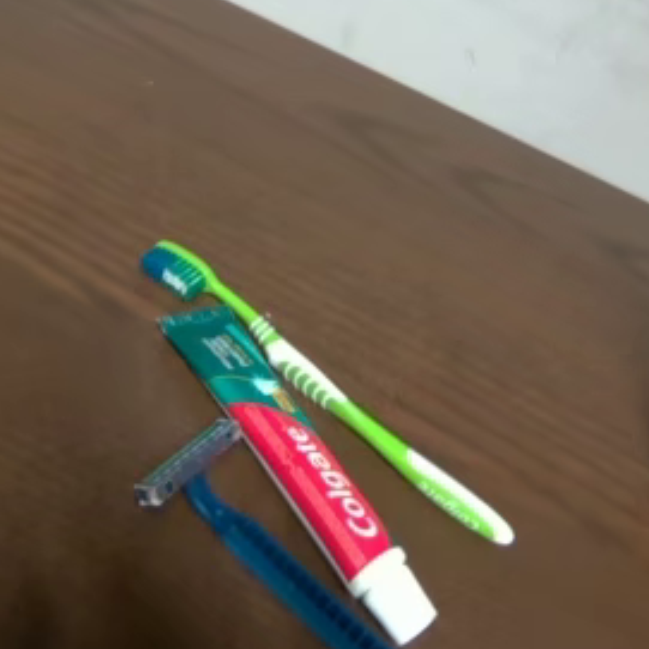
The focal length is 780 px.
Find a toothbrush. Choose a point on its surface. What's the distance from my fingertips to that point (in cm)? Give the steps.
Where the fingertips would meet: pixel (286, 512), depth ≈ 9.5 cm
Toothbrush: pixel (173, 262), depth ≈ 33.3 cm
Ahead = object depth - fingertip depth = 33.3 - 9.5 = 23.8 cm
Right of the fingertips ≈ -5.1 cm
Down from the fingertips ≈ -2.3 cm
Distance = sqrt(ahead^2 + right^2 + down^2) = sqrt(23.8^2 + (-5.1)^2 + (-2.3)^2) = 24.4 cm
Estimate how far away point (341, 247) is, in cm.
40.6
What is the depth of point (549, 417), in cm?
36.4
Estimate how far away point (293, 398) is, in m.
0.308
